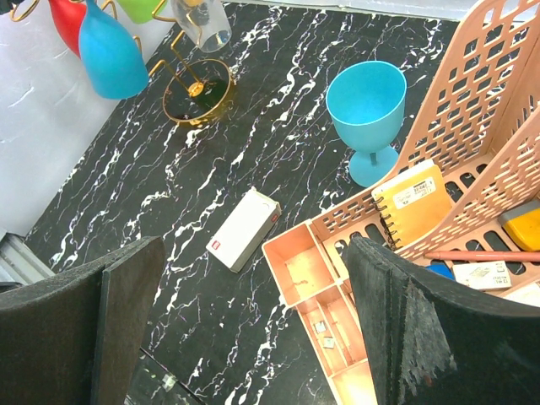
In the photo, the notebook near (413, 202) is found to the right of the gripper.
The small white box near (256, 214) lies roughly 13.4 in from the fingertips.
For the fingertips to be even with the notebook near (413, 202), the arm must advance 6.5 in.
